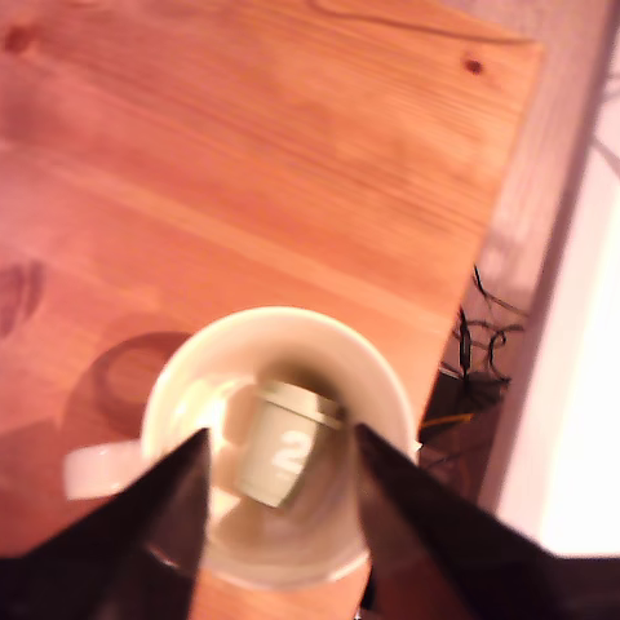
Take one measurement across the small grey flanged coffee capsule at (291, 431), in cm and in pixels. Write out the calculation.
Real span ≈ 4.4 cm
Endpoints: (266, 504), (307, 390)
Span in the image = sqrt((307 - 266)^2 + (504 - 390)^2) = 121 px
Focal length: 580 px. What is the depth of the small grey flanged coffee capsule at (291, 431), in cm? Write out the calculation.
Distance = focal length * real span / span in the image = 580 * 4.4 / 121 = 21.1 cm
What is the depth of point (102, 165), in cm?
28.2
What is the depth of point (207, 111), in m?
0.29
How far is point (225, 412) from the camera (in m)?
0.23
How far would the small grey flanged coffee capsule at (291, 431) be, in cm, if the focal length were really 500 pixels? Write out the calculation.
Distance = focal length * real span / span in the image = 500 * 4.4 / 121 = 18.2 cm
